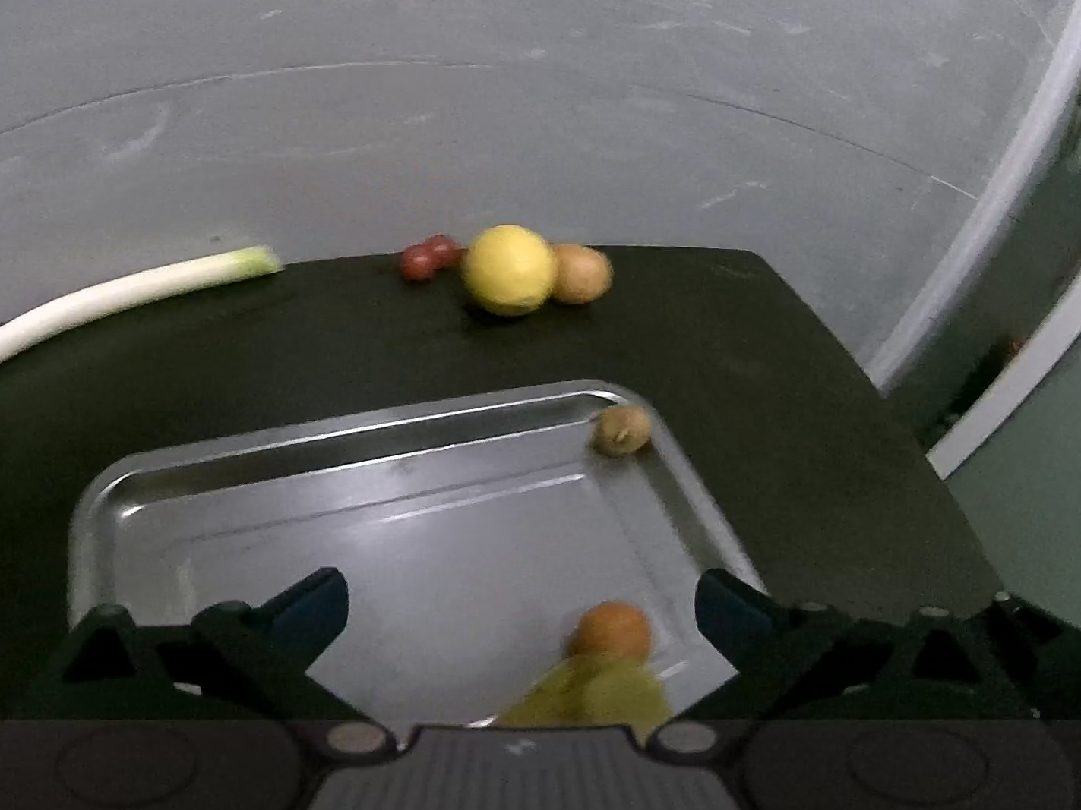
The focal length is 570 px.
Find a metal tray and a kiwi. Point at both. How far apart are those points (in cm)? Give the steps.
Metal tray: pixel (381, 459), depth ≈ 25.5 cm
Kiwi: pixel (622, 430), depth ≈ 27.9 cm
Difference in the image plane ≈ 11.4 cm
Depth difference = 27.9 - 25.5 = 2.4 cm
Distance = √(difference in the image plane² + depth difference²) = √(11.4² + 2.4²) = 11.6 cm
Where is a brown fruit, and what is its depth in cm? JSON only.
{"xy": [580, 275], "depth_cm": 33.5}
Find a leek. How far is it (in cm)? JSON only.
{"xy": [108, 304], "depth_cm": 26.9}
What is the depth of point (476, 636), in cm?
21.4
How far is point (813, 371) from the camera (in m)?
0.38
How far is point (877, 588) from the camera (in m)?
0.27
